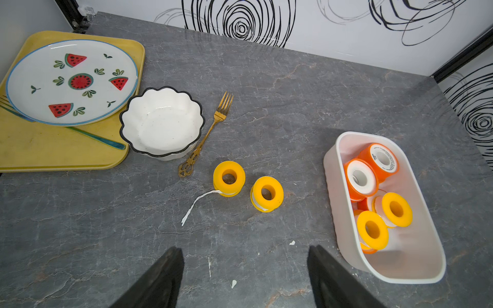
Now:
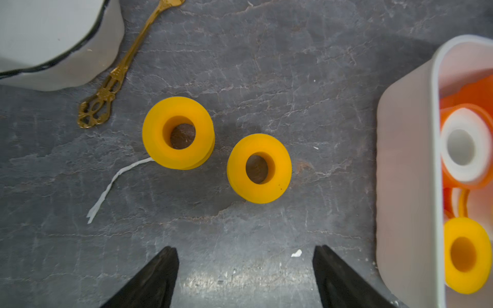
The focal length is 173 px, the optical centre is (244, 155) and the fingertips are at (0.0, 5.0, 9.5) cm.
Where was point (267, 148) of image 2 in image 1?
[270, 183]
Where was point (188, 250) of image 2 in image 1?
[232, 241]
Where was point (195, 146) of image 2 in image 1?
[237, 183]
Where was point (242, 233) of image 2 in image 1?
[260, 231]
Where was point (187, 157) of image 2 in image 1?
[233, 188]
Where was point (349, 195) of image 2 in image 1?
[316, 209]
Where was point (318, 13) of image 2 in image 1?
[287, 120]
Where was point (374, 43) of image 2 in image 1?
[317, 132]
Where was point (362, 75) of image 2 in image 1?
[313, 147]
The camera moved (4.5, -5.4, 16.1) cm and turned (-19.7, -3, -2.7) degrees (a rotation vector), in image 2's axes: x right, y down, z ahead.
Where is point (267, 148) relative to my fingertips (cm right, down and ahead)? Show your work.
Same point in image 1: (270, 183)
Lens distortion: small, but non-square pixels can throw off triangulation
Depth: about 15.6 cm
Right of the camera = (x - centre x) * depth / focal length = (267 - 244) * 15.6 / 173 = 2.1 cm
Down from the camera = (y - centre y) * depth / focal length = (148 - 155) * 15.6 / 173 = -0.6 cm
From the fingertips = (right, down, depth) - fingertips = (2.1, -0.6, 15.6) - (0.0, 5.0, 9.5) = (2.1, -5.6, 6.1) cm
Is that point where the fingertips would close? no
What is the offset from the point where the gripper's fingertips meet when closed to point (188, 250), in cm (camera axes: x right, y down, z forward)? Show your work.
Same point in image 1: (232, 241)
Lens distortion: small
Without the rotation = (232, 241) rotated by (19.7, 3, 2.7) degrees = (240, 175)
Shift in y = 175 - 250 = -75 px
Pixels from centre = 175 - 155 = 20 px
Depth = (focal length * move down - pixels from centre * move ahead) / shift = (173 * (-5.4) - 20 * 16.1) / (-75) = (-934.2 - 322) / (-75) = -1256.2 / (-75) = 16.7 cm
Right of the camera: about -5.5 cm
Down from the camera: about 8.6 cm
From the fingertips = (right, down, depth) - fingertips = (-5.5, 8.6, 16.7) - (0.0, 5.0, 9.5) = (-5.5, 3.6, 7.2) cm
Is that point where the fingertips would close? no
